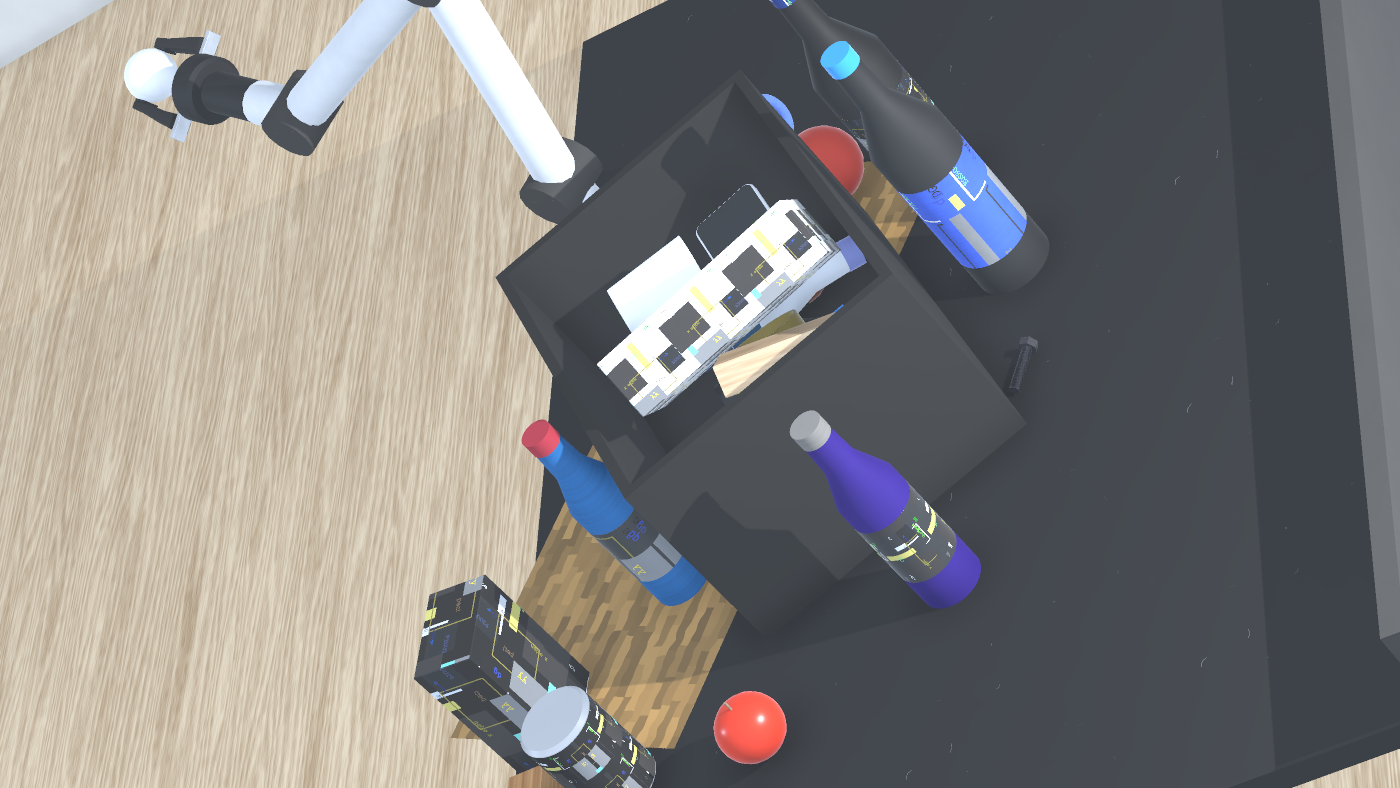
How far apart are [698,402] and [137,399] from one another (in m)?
2.596

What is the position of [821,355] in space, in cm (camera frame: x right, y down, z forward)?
(10.4, -3.3, 350.0)

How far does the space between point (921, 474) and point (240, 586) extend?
7.999ft

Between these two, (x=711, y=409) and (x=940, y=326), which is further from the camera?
(x=711, y=409)

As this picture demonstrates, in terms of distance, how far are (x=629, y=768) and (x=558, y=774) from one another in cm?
6.4

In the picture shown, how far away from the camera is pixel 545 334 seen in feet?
12.316

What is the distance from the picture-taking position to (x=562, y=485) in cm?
365.2

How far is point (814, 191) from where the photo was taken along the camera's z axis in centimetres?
388.6

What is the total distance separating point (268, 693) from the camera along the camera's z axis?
223.45 inches

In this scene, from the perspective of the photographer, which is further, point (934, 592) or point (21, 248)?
point (21, 248)

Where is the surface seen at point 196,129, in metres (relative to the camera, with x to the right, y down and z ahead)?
(-0.831, -0.436, 6.753)

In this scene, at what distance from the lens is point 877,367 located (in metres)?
3.525

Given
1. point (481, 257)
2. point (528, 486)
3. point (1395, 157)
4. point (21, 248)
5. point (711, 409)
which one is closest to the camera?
point (1395, 157)

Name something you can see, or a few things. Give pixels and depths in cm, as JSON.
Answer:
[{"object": "can", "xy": [584, 743], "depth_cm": 354.7}, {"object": "box", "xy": [490, 663], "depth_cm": 362.3}]

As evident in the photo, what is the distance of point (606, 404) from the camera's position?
3.767 m

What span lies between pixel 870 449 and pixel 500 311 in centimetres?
238.9

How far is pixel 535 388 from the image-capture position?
18.843ft

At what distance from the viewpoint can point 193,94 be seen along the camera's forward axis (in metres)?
4.192
